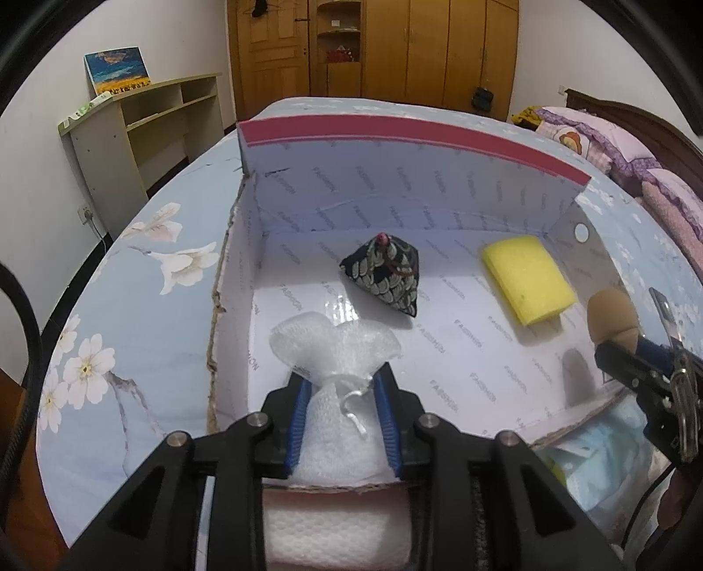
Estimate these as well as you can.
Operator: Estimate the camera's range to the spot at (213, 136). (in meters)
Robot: I'd estimate 1.573 m.
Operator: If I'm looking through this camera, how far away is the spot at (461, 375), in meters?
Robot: I'd say 0.137 m.
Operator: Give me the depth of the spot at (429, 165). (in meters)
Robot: Depth: 0.155 m.
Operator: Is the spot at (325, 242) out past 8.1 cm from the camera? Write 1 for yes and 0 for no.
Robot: 1
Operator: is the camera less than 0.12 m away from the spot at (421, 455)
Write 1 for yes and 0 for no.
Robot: 1
